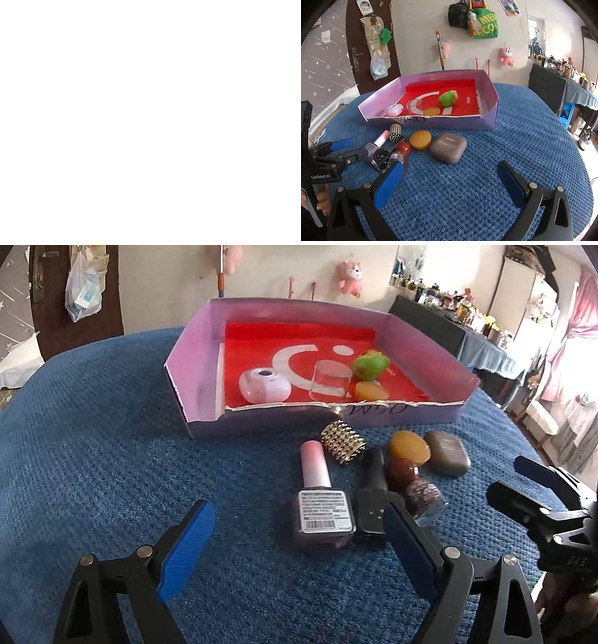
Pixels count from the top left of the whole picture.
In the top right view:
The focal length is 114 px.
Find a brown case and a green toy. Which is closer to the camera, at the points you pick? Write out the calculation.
Brown case: pixel (448, 147), depth ≈ 16.2 cm
Green toy: pixel (447, 99), depth ≈ 26.2 cm
Compare the depths: 16.2 < 26.2
Answer: brown case
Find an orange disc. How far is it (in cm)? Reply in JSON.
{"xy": [431, 111], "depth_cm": 24.1}
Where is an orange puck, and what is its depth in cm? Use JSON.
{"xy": [420, 140], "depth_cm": 18.0}
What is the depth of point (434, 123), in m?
0.202
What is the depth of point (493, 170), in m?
0.143
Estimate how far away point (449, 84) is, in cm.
36.0
